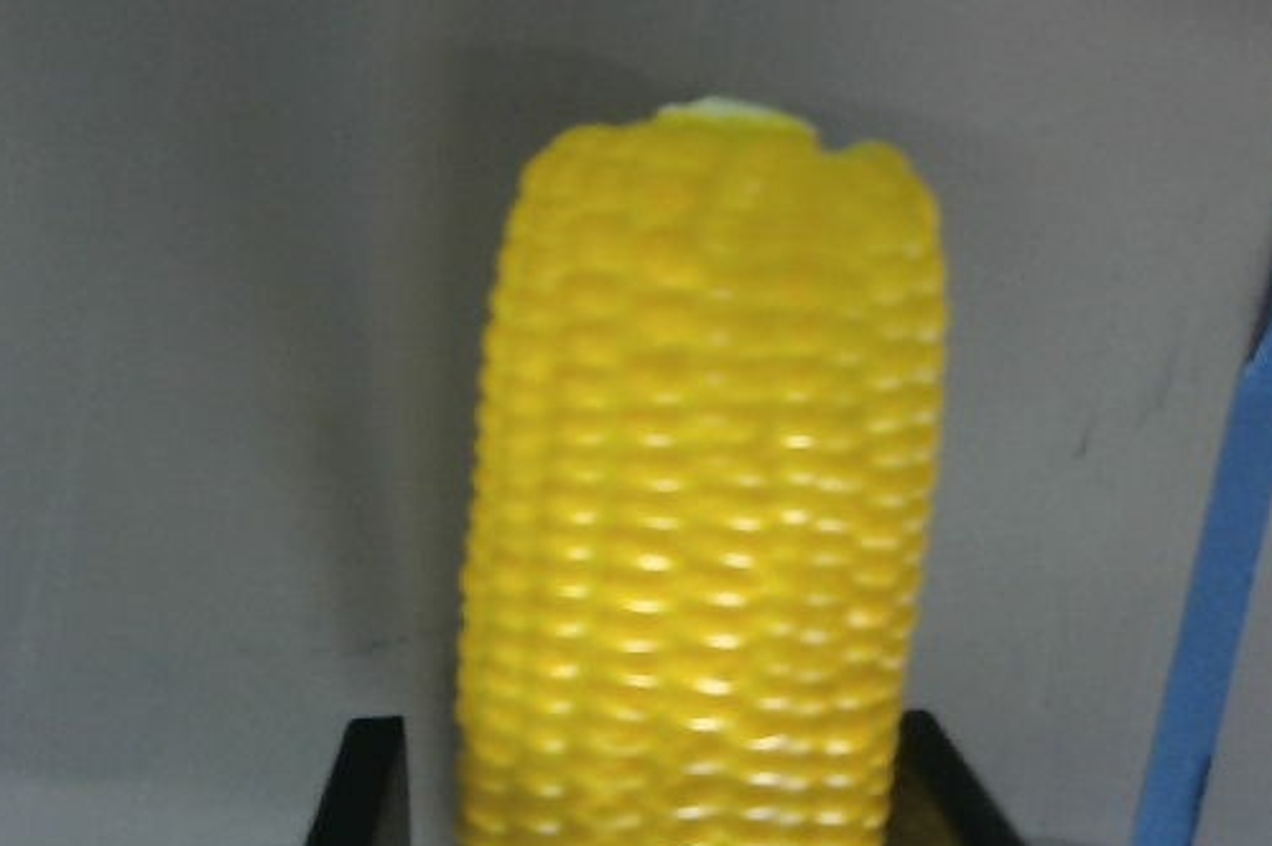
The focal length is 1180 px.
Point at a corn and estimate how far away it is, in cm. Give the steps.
Pixel: (715, 347)
Opposite edges: (472, 518), (919, 559)
Size in the image = sqrt((919 - 472)**2 + (559 - 518)**2) = 449 px
Real size ~ 4.8 cm
Distance = focal length * real size / size in the image = 1180 * 4.8 / 449 = 12.6 cm
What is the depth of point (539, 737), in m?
0.123
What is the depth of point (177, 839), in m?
0.158
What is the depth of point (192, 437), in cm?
15.4
